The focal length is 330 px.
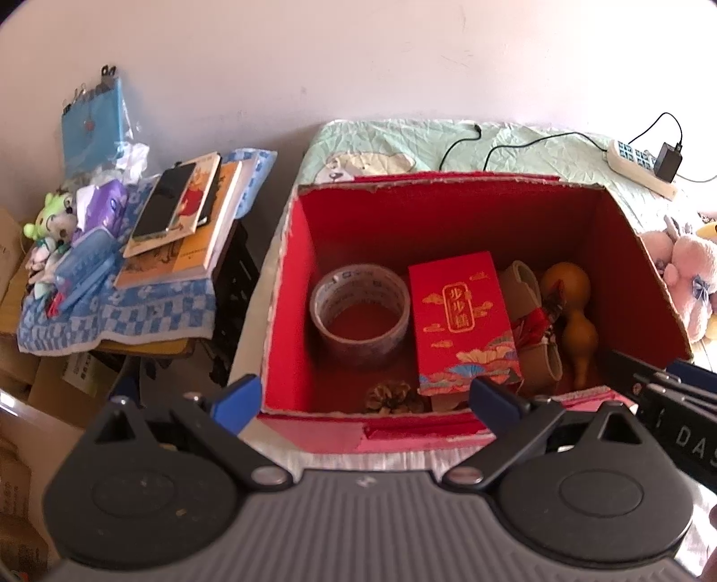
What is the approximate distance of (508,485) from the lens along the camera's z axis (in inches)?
2.15

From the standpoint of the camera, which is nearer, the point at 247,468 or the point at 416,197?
the point at 247,468

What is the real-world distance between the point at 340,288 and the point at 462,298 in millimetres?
113

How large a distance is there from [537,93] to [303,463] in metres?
0.704

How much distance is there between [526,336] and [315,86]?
56.2 cm

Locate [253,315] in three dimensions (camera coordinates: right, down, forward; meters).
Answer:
(-0.132, 0.021, 0.363)

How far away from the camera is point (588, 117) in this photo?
513 mm

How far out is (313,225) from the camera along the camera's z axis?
29.9 cm

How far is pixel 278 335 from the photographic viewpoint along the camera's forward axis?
0.200m

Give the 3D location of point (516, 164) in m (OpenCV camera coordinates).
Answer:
(0.244, -0.220, 0.484)

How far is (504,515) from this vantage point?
4.7 centimetres

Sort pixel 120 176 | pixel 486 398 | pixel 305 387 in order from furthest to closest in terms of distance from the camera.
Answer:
1. pixel 120 176
2. pixel 305 387
3. pixel 486 398

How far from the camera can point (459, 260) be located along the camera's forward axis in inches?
11.97

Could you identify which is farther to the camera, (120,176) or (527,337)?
(120,176)

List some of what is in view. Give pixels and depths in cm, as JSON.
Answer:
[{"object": "blue case", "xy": [83, 264], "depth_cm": 41.9}, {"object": "phone", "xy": [166, 200], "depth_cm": 44.9}, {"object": "open red cardboard box", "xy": [296, 269], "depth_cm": 25.2}, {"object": "red gift box", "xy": [462, 323], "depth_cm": 27.1}, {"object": "pine cone", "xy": [395, 396], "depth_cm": 24.8}, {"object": "brown gourd", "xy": [574, 314], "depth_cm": 28.4}]

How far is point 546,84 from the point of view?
1.566ft

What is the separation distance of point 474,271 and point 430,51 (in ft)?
1.463

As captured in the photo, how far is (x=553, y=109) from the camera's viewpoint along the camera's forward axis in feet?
1.702
